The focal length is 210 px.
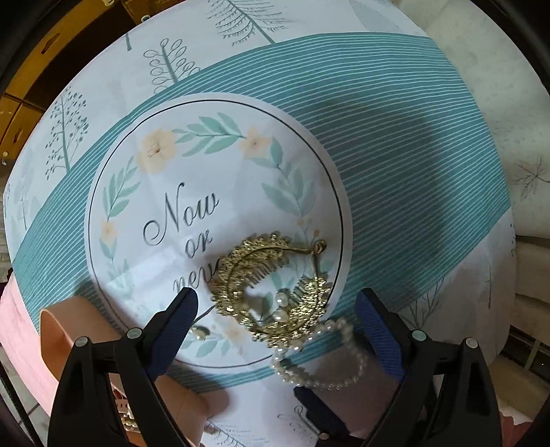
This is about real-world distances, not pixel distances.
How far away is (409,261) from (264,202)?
0.113 m

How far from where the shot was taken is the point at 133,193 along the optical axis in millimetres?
123

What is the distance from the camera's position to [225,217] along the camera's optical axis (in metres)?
0.126

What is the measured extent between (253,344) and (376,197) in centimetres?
13.1

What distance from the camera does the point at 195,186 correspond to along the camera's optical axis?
124 millimetres

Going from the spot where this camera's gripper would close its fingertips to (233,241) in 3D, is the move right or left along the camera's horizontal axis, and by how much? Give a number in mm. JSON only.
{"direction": "left", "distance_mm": 24}

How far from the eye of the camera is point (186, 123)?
120 millimetres

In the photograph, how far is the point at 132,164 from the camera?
121 millimetres

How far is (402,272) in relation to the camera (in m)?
0.133

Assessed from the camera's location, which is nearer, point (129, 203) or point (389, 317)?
point (389, 317)

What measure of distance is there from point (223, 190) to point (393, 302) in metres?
0.143

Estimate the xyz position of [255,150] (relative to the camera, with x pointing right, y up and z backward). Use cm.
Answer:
(-1.1, 5.1, -12.3)

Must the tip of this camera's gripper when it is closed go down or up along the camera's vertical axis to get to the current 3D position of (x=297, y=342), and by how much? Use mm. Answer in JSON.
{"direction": "down", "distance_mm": 42}

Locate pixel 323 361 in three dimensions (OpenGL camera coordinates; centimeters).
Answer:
(3.8, -9.7, -13.6)

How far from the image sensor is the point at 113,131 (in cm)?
11.7

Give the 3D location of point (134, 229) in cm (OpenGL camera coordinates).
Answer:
(-9.6, 0.2, -12.5)

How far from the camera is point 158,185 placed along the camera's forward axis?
0.123 metres

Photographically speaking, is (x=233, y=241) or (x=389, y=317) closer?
(x=389, y=317)

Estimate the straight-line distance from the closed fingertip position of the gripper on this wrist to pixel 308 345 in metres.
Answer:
0.051

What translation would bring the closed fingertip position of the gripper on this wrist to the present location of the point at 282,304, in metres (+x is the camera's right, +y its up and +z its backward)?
(0.006, -0.011, 0.000)

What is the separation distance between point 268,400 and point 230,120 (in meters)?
0.216

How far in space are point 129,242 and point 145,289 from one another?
0.035 meters

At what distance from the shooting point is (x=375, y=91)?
4.78 inches

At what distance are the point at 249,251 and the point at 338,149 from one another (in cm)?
8.6
